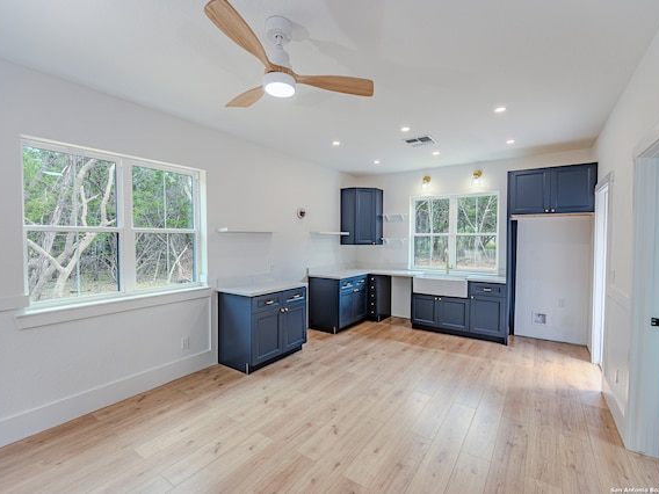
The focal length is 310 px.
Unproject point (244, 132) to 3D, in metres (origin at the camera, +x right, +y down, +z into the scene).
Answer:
(-1.01, -1.36, 3.73)

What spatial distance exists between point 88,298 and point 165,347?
2.75 ft

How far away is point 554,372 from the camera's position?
338cm

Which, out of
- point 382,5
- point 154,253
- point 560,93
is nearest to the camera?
point 382,5

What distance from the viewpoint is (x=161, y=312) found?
3217 millimetres

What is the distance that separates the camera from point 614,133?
281 centimetres

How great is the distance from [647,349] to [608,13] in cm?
209

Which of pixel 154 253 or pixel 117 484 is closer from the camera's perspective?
pixel 117 484

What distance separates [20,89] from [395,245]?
202 inches

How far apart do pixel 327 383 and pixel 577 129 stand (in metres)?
3.88

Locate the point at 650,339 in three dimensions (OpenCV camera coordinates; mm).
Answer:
(2151, 618, 2019)

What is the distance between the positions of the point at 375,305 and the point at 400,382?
2318 mm

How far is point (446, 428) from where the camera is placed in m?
2.42

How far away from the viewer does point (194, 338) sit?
3500mm

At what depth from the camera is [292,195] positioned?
4801mm

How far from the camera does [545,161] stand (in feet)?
14.4

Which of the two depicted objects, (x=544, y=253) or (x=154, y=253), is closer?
(x=154, y=253)

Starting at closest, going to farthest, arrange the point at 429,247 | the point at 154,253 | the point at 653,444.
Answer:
1. the point at 653,444
2. the point at 154,253
3. the point at 429,247

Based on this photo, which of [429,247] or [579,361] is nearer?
[579,361]

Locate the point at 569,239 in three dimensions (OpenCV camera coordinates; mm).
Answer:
(3377, -106, 4278)

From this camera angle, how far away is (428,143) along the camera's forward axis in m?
3.95

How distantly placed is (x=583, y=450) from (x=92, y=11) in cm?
414

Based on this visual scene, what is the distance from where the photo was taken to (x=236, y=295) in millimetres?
3482
